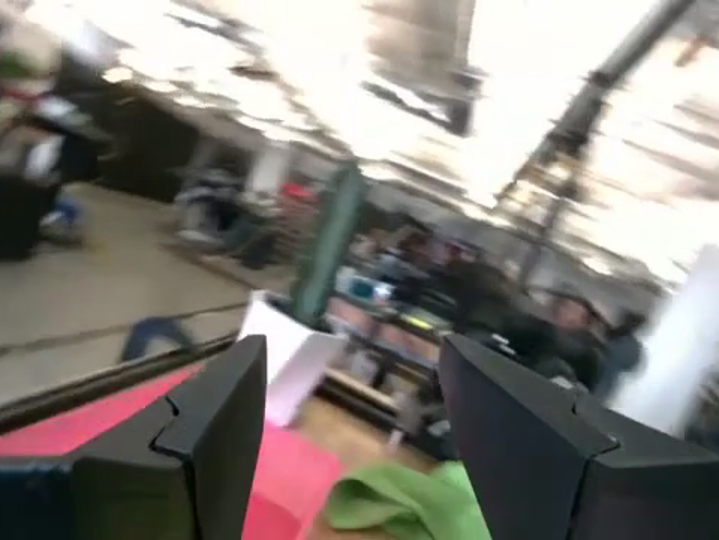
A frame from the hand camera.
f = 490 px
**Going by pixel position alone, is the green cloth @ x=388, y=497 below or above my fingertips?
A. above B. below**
B. below

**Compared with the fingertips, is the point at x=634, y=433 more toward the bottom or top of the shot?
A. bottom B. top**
A. bottom

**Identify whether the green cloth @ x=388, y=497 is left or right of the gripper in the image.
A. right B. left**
A. right

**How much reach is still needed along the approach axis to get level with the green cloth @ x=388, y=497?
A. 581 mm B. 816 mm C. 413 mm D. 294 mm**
D. 294 mm

